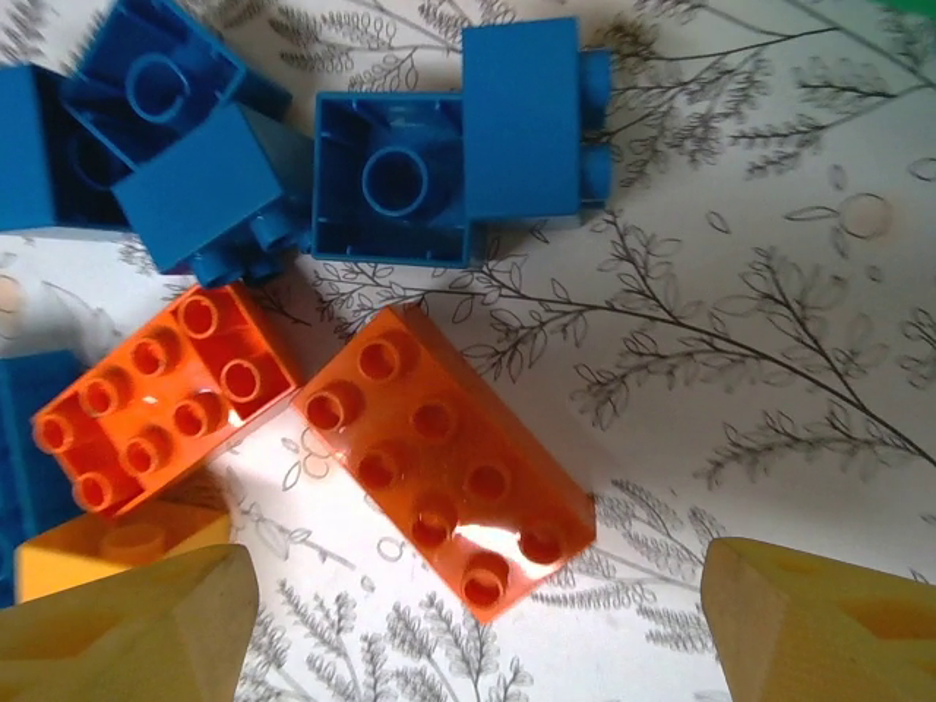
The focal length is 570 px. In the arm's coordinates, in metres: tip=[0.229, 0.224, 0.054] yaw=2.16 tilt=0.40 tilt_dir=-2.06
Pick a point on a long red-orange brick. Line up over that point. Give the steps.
Long red-orange brick: pixel (440, 461)
Where the gripper would land: (498, 519)
Gap right in the image ≈ -0.012 m
Gap up in the image ≈ 0.011 m
Image right, in the arm's axes = (cos(yaw), sin(yaw)) = (cos(2.16), sin(2.16)) = (-0.556, 0.831)
Image up, in the arm's axes = (-sin(yaw), cos(yaw)) = (-0.831, -0.556)
Move = gap right · image right + gap up · image up = -0.012 · (-0.556, 0.831) + 0.011 · (-0.831, -0.556) = (-0.002, -0.016) m
Target = tip + move = (0.229, 0.224) + (-0.002, -0.016) = (0.227, 0.208) m
Length of the move = √((-0.002)² + (-0.016)²) = 0.016 m
Lined up already (within 0.02 m)? 0.016 < 0.02, so yes
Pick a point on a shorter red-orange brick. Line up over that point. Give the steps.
Shorter red-orange brick: pixel (154, 417)
Where the gripper would land: (498, 519)
Gap right in the image ≈ -0.078 m
Gap up in the image ≈ 0.018 m
Image right, in the arm's axes = (cos(yaw), sin(yaw)) = (cos(2.16), sin(2.16)) = (-0.556, 0.831)
Image up, in the arm's axes = (-sin(yaw), cos(yaw)) = (-0.831, -0.556)
Move = gap right · image right + gap up · image up = -0.078 · (-0.556, 0.831) + 0.018 · (-0.831, -0.556) = (0.028, -0.075) m
Target = tip + move = (0.229, 0.224) + (0.028, -0.075) = (0.257, 0.149) m
Length of the move = √(0.028² + (-0.075)²) = 0.080 m
Lined up already (within 0.02 m)? 0.080 ≥ 0.02, so no
